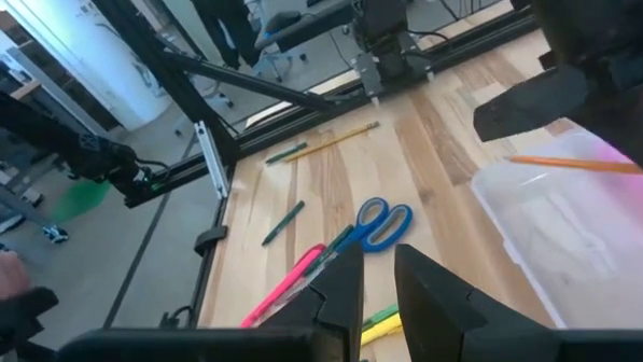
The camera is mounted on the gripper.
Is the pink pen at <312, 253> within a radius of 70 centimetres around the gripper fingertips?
yes

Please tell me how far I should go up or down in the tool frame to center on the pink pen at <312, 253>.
16.5 centimetres down

